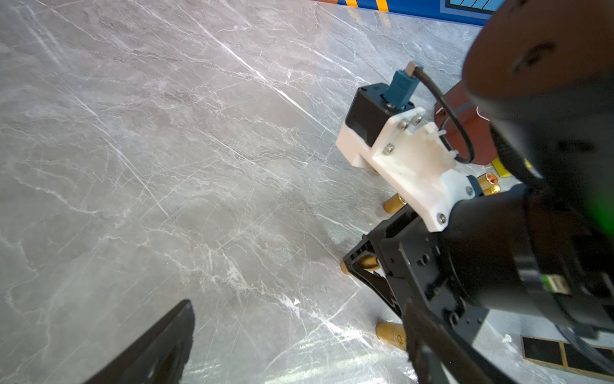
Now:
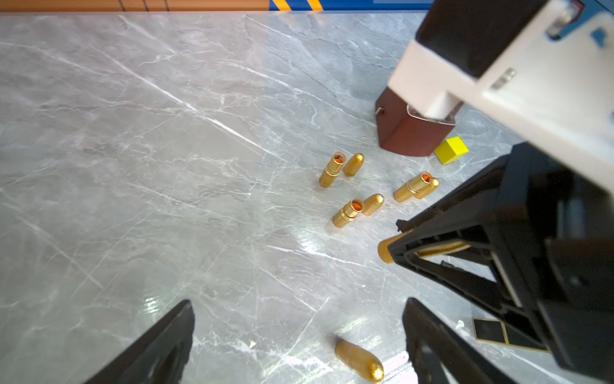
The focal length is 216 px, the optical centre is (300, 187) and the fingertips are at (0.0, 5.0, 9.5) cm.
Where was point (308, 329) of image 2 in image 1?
[350, 302]
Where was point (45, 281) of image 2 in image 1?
[121, 199]
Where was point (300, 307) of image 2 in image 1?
[345, 279]
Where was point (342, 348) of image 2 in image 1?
[386, 329]
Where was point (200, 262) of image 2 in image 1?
[256, 215]
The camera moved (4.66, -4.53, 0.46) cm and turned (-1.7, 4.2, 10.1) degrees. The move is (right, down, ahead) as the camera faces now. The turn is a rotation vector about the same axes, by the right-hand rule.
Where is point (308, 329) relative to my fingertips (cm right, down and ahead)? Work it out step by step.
Same point in image 1: (350, 302)
Lens distortion: small
Corrected for the turn = (350, 302) rotated by (1.7, -4.2, -10.1) degrees = (351, 283)
Disparity in y = 283 - 329 = -46 px
Pixels from centre = 283 - 187 = 96 px
Depth = (focal length * move down - pixels from centre * move ahead) / disparity = (216 * (-4.53) - 96 * 0.46) / (-46) = (-978.48 - 44.16) / (-46) = -1022.64 / (-46) = 22.2 cm
Right of the camera ~ 0.8 cm
Down from the camera ~ 13.7 cm
From the fingertips = (right, down, depth) - fingertips = (0.8, 13.7, 22.2) - (0.0, 5.0, 9.5) = (0.8, 8.7, 12.7) cm
If I closed now, would that point be between the fingertips? no
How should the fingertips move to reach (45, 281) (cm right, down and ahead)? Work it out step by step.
Same point in image 1: (121, 199)
Lens distortion: small
Corrected for the turn = (121, 199) rotated by (1.7, -4.2, -10.1) degrees = (98, 228)
Disparity in x = 98 - 45 = 53 px
Pixels from centre = 98 - 300 = -202 px
Depth = (focal length * move right - pixels from centre * move ahead) / disparity = (216 * 4.66 - (-202) * 0.46) / 53 = (1006.56 - (-92.92)) / 53 = 1099.48 / 53 = 20.7 cm
Right of the camera ~ -24.6 cm
Down from the camera ~ 8.5 cm
From the fingertips = (right, down, depth) - fingertips = (-24.6, 8.5, 20.7) - (0.0, 5.0, 9.5) = (-24.6, 3.5, 11.2) cm
If I closed now, would that point be between the fingertips? no
